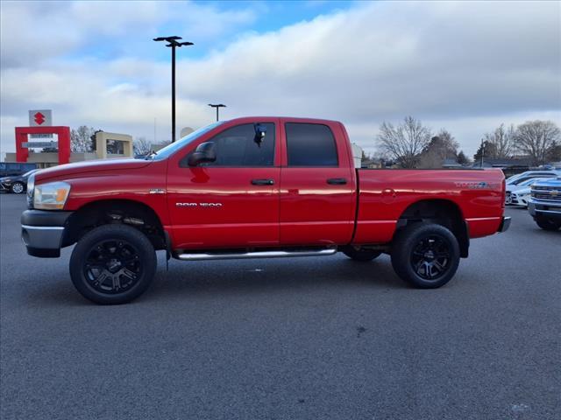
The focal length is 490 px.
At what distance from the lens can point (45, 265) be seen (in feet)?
24.5

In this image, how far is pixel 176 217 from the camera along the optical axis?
5324mm

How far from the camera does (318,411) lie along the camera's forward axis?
9.96ft

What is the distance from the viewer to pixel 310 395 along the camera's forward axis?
3.23 metres

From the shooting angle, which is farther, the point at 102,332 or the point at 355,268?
the point at 355,268

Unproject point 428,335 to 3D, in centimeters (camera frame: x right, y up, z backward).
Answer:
(132, -112, -435)

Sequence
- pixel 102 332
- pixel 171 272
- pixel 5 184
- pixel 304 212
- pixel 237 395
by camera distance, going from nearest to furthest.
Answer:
1. pixel 237 395
2. pixel 102 332
3. pixel 304 212
4. pixel 171 272
5. pixel 5 184

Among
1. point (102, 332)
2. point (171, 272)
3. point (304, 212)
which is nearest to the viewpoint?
point (102, 332)

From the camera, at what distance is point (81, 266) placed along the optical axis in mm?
5141

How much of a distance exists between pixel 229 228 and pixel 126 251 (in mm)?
1138

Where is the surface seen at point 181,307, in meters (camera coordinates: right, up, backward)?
(-1.06, -1.05, -5.23)

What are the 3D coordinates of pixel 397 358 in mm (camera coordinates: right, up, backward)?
(922, -1171, -3842)

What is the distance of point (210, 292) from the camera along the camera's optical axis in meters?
5.83

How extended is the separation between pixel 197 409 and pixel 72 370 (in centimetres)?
118

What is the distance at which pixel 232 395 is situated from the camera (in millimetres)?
3240

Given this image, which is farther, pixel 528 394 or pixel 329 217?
pixel 329 217

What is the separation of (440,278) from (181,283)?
3.28m

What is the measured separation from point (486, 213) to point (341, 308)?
8.01 ft

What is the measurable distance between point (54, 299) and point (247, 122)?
2.99 metres

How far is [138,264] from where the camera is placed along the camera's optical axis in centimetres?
531

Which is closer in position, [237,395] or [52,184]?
[237,395]

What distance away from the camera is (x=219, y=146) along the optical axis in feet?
18.3

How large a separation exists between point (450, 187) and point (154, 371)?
4.18 m
